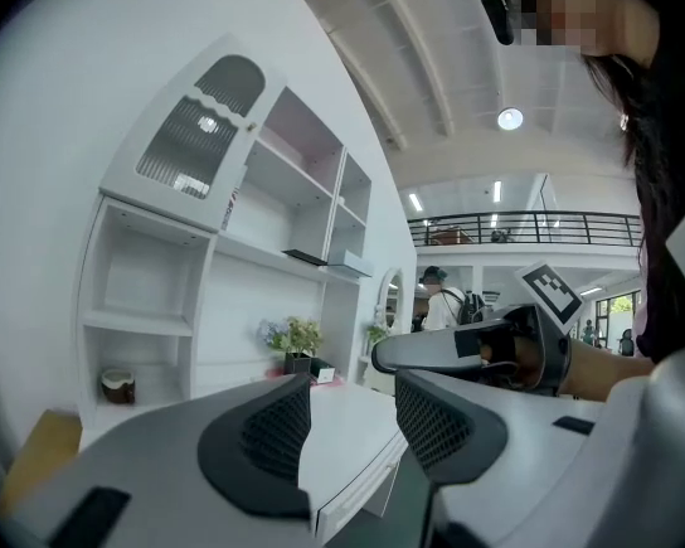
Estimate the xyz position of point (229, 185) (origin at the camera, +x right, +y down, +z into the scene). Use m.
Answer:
(-0.298, -0.235, 0.442)

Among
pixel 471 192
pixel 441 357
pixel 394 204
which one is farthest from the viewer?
pixel 471 192

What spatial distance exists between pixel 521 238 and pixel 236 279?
5471mm

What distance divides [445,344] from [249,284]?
2.583 feet

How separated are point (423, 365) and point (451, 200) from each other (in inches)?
260.29

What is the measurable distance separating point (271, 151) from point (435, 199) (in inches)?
243.56

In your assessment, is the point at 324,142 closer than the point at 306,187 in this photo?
No

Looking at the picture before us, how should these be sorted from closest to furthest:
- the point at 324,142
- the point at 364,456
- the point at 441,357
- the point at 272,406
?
the point at 272,406 < the point at 441,357 < the point at 364,456 < the point at 324,142

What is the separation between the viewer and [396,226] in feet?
6.705

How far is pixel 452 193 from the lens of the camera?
5.100 meters

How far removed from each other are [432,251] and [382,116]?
367.4 centimetres

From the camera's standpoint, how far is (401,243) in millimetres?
2155

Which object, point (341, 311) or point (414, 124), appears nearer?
point (341, 311)

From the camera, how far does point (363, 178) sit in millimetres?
1051

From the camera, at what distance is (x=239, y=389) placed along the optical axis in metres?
0.065

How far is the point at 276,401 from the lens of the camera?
6.3 centimetres

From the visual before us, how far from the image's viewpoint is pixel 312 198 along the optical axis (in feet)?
2.663

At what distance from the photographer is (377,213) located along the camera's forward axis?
65.78 inches

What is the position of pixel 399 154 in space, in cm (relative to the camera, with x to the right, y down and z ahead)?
(168.9, -362.6, 508.5)

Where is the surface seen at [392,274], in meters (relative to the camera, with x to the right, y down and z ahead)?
(0.481, -0.002, 1.800)

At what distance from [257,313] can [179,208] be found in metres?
0.536

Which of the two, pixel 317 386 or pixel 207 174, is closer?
pixel 207 174

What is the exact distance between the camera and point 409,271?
7.823 ft
